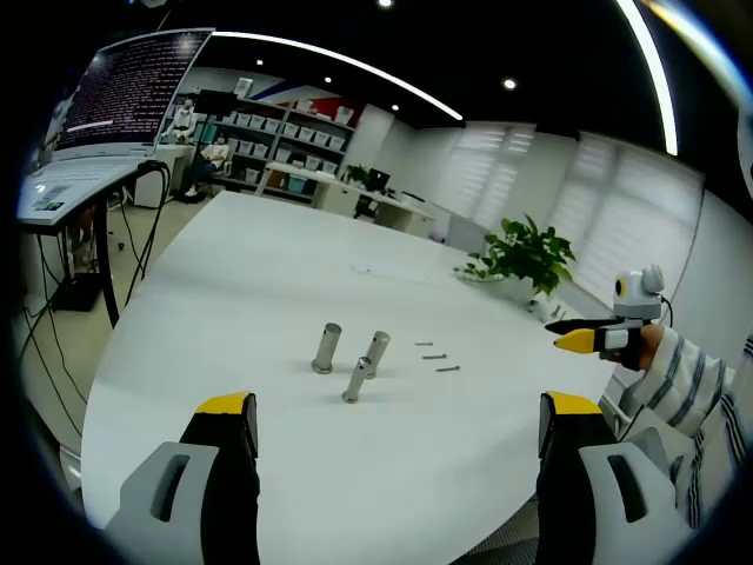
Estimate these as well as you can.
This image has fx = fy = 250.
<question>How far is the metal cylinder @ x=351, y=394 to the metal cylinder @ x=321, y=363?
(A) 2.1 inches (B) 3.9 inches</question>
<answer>A</answer>
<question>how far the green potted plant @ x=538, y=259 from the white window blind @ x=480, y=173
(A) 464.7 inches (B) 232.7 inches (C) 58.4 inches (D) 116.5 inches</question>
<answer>D</answer>
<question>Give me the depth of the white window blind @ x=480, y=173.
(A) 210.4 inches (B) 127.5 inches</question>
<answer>B</answer>
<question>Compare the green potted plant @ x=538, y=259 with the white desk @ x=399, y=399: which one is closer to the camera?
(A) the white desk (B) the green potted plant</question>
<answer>A</answer>
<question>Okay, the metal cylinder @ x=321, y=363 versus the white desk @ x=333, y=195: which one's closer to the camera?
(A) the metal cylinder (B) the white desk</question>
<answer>A</answer>
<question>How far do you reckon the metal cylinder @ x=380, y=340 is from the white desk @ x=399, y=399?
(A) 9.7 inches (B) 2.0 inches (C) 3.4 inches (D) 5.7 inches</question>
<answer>C</answer>
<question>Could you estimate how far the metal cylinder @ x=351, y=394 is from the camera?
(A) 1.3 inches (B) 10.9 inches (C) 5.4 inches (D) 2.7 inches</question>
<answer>B</answer>
